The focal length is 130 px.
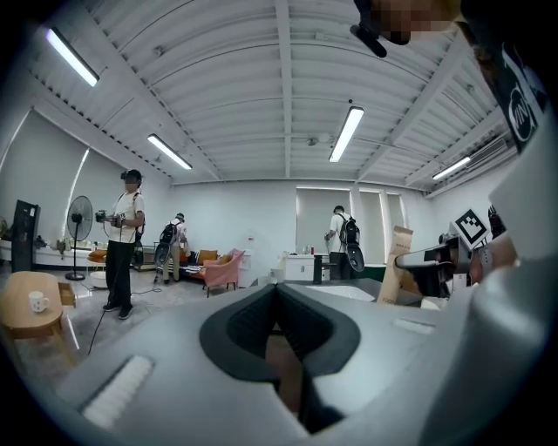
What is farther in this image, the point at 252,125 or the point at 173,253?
the point at 173,253

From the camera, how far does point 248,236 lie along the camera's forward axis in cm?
300.3

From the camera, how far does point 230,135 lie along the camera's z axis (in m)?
2.156

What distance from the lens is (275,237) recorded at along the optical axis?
3.313 meters

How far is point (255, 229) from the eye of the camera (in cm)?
336.8

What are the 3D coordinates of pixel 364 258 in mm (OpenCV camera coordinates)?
(2393, 999, 3170)

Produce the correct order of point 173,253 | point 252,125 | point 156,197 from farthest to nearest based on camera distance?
point 156,197
point 173,253
point 252,125

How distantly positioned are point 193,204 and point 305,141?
3482 millimetres

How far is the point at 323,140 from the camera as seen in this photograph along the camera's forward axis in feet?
6.195

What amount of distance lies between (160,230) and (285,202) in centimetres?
401.3

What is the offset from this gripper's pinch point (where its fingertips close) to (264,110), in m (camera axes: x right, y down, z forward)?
(-0.209, -1.768, 1.539)

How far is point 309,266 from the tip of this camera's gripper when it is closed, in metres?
2.768

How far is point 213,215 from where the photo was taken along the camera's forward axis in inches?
137.14

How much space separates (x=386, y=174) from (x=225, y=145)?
434.9 cm

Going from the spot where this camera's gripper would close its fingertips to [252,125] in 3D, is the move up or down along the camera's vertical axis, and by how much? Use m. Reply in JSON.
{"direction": "up", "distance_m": 1.725}

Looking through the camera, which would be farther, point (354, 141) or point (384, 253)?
point (384, 253)

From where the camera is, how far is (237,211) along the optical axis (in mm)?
3476

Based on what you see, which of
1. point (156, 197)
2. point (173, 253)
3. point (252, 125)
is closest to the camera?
point (252, 125)

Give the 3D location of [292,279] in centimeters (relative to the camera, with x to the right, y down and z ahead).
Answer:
(30.9, 120.3, 262.3)

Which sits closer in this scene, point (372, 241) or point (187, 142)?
point (187, 142)

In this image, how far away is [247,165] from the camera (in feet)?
10.571

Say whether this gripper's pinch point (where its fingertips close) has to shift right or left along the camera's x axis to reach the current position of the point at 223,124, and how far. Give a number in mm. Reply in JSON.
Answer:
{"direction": "left", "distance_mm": 941}

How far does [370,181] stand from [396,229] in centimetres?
402.2

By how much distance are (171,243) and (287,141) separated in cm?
305.4

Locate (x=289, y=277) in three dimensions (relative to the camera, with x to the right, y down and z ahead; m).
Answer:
(0.254, 1.167, 2.635)

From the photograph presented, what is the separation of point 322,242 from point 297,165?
207.3cm

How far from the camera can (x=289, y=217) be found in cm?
340.8
